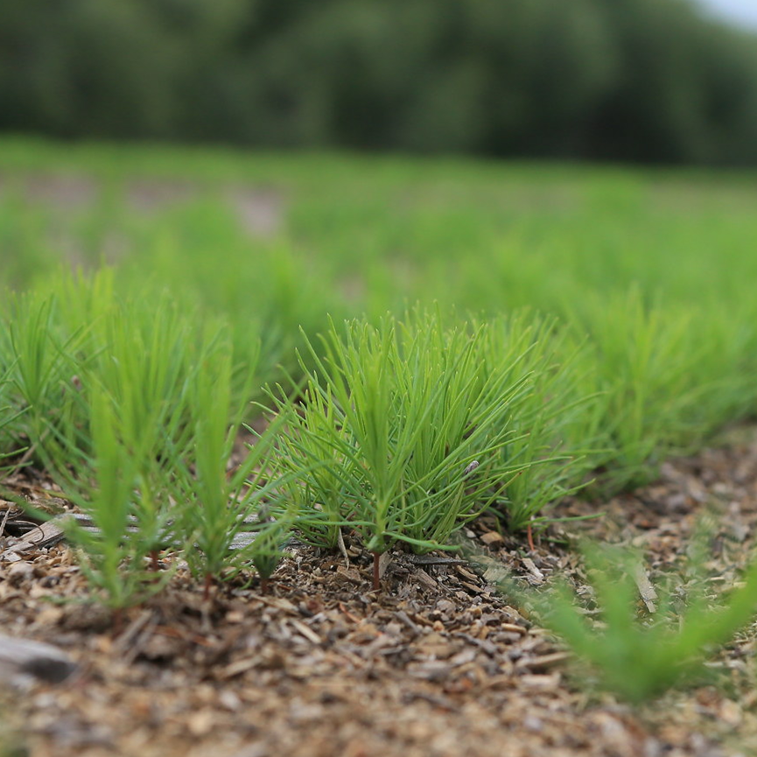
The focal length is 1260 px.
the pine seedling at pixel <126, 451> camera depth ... 373 mm
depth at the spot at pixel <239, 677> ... 364 mm
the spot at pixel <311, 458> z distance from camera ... 427 mm
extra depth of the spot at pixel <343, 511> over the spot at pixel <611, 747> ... 99 mm
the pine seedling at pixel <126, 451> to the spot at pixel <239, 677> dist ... 75 mm
